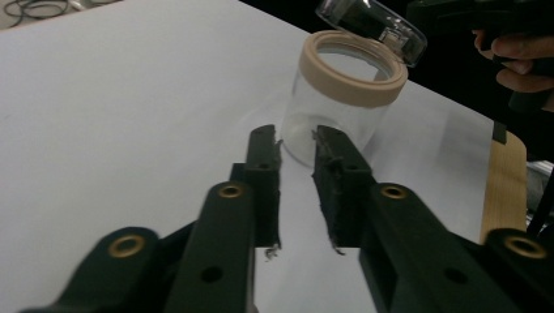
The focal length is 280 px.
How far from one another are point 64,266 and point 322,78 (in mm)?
199

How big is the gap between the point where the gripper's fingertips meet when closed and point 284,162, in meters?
0.142

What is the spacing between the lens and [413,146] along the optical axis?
0.302 metres

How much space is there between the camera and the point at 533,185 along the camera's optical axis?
4.123 ft

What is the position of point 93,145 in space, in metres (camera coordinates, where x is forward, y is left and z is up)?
(0.229, 0.149, 0.009)

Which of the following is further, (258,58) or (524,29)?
(258,58)

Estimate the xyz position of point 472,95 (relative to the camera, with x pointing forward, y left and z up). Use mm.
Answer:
(1108, -770, 240)

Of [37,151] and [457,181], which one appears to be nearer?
[37,151]

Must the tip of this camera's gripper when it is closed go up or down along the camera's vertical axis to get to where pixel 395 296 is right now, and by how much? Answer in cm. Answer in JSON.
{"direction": "down", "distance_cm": 2.7}

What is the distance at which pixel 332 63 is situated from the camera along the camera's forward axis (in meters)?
0.237

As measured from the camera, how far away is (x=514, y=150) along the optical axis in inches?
14.10

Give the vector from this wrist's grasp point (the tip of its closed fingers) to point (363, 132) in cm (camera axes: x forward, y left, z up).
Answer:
(11.0, -5.8, 2.1)

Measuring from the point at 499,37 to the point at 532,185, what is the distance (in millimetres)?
1449

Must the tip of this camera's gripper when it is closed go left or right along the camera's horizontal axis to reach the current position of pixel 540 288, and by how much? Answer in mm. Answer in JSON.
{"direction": "right", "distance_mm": 37}

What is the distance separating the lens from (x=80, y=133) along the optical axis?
234 mm

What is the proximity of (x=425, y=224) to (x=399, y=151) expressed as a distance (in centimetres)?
24.8

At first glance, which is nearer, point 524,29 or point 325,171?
point 325,171

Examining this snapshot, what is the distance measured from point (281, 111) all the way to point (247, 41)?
0.473 ft

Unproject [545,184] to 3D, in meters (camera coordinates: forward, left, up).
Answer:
(1.272, -1.213, -0.126)

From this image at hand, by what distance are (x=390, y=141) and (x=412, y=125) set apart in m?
0.049

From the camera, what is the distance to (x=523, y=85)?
0.767ft

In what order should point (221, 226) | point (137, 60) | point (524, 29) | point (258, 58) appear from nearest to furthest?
1. point (221, 226)
2. point (524, 29)
3. point (137, 60)
4. point (258, 58)

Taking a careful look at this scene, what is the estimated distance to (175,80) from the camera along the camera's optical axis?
0.990 feet

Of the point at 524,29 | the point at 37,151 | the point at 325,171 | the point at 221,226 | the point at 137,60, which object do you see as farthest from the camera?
the point at 137,60

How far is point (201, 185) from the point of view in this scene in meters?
0.222

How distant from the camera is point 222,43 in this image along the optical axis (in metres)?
0.367

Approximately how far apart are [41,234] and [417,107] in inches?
15.16
